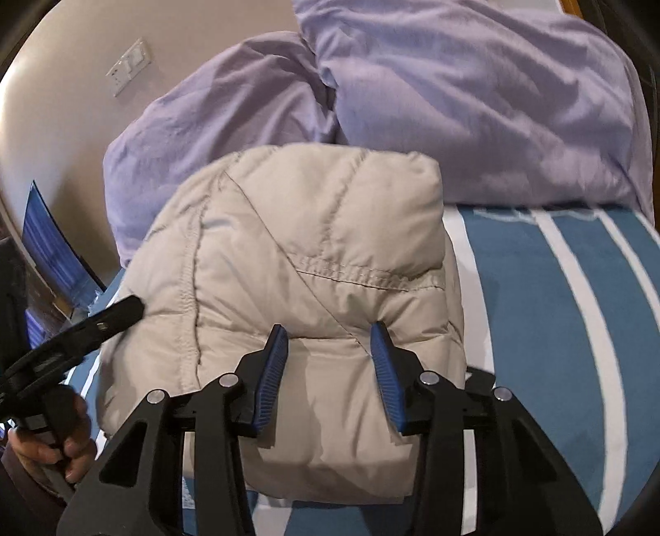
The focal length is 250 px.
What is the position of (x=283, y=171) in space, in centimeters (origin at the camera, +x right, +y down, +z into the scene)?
(-3.1, -6.4, 15.8)

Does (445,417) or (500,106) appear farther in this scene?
(500,106)

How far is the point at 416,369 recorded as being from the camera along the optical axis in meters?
0.08

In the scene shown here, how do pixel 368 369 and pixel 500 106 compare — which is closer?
pixel 368 369

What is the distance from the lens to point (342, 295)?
114mm

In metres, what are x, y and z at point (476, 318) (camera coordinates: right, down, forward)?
(0.125, 0.042, 0.187)

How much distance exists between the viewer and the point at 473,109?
0.20 meters

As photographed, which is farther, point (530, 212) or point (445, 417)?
point (530, 212)

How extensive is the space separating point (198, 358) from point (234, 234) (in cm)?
7.0

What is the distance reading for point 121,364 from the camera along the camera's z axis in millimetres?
105

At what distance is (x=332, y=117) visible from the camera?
1.010ft

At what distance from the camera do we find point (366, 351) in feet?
0.35

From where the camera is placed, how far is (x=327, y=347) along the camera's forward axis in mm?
111

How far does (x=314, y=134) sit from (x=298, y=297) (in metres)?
0.28

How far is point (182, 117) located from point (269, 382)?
0.42 m

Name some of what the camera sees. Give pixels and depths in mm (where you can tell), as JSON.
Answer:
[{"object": "folded beige puffer jacket", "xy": [296, 255], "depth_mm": 124}, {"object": "light switch", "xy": [130, 65]}]

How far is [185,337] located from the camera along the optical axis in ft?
0.37

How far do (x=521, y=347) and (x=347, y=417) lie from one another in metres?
0.16
